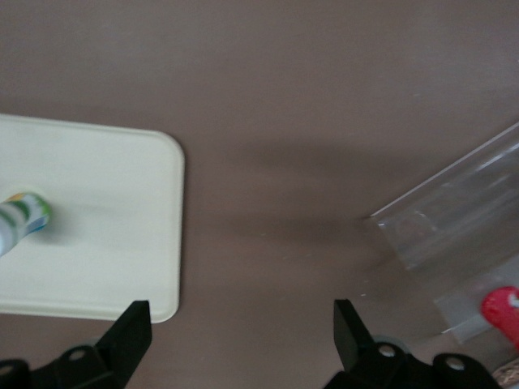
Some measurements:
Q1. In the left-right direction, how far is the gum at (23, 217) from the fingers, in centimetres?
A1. left 26.1 cm

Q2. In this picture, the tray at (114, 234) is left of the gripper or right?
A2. left

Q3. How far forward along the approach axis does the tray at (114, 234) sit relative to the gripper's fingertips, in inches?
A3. around 9.8 in

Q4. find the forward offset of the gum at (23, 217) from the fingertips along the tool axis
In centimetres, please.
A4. around 19.4 cm

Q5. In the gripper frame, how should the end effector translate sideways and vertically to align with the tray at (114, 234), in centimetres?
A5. left 18.6 cm / down 3.1 cm

